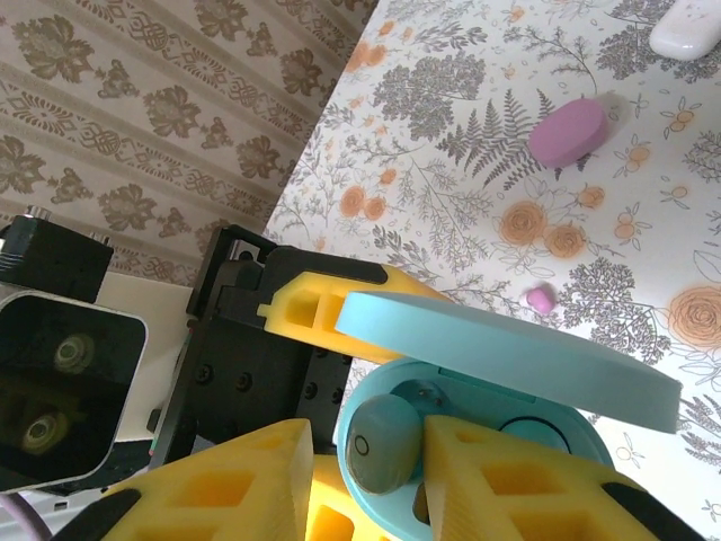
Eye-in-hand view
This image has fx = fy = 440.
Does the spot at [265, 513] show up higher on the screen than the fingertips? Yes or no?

No.

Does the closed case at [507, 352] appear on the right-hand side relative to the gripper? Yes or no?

Yes

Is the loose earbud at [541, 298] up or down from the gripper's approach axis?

You'd move down.

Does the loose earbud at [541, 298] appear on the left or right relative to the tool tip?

The answer is right.

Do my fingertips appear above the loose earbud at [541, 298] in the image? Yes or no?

No.

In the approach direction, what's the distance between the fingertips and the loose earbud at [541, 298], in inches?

9 inches ahead.

